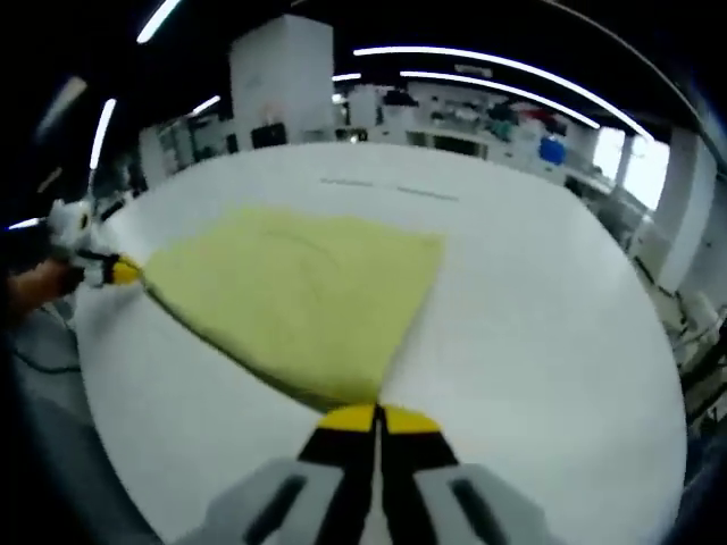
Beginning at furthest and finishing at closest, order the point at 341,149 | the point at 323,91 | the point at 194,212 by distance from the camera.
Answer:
1. the point at 323,91
2. the point at 341,149
3. the point at 194,212

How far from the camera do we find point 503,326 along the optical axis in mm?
176

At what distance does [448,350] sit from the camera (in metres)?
0.163

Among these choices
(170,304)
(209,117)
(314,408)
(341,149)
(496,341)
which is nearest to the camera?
(314,408)

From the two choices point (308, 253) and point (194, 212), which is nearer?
point (308, 253)

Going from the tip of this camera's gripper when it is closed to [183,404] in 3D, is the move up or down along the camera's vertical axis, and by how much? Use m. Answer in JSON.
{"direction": "down", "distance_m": 0.028}

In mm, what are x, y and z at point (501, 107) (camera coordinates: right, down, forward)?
(2402, -3450, 2969)

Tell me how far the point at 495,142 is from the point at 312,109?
209.5 cm

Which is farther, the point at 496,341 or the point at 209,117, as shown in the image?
the point at 209,117

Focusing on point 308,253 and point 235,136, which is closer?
point 308,253

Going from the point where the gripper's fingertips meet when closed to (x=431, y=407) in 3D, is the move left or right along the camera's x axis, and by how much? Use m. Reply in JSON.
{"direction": "right", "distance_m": 0.025}

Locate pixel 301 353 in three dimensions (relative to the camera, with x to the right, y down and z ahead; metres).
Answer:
(-0.050, 0.044, 0.160)

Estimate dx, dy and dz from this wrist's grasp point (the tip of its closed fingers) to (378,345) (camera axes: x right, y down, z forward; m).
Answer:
(-0.007, -0.018, 0.037)

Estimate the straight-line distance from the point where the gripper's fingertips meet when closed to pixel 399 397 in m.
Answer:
0.016

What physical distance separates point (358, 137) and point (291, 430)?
105.71 inches

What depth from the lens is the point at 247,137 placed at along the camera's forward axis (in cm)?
221.8

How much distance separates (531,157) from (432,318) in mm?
2304

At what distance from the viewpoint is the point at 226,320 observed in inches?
7.14

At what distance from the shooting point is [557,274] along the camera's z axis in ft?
0.739

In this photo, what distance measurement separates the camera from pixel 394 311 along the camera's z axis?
186 mm

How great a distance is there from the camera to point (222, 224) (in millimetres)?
322

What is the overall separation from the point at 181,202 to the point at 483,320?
724mm

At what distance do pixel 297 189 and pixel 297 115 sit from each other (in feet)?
8.730

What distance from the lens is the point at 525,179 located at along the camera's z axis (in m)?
0.520

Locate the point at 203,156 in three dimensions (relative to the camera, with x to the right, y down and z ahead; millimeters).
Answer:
(-3491, -2818, 3432)

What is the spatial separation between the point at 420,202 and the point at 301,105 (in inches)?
112.16

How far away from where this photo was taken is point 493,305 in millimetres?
192
